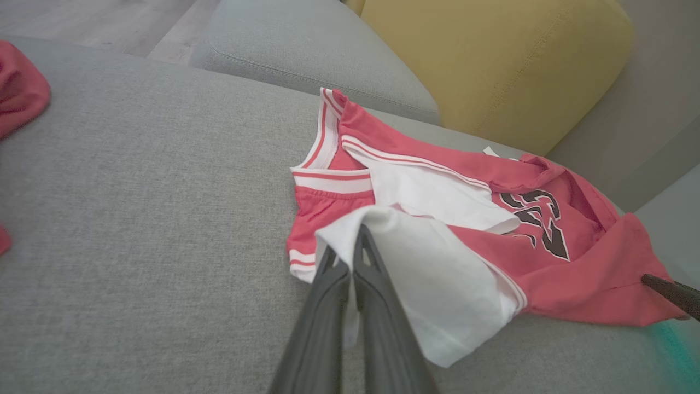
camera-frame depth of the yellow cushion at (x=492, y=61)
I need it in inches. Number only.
23.0
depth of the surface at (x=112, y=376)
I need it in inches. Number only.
4.0
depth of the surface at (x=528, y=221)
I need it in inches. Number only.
10.4
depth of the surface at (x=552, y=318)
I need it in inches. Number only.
8.2
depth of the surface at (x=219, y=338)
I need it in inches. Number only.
4.9
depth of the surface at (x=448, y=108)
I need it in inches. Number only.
27.5
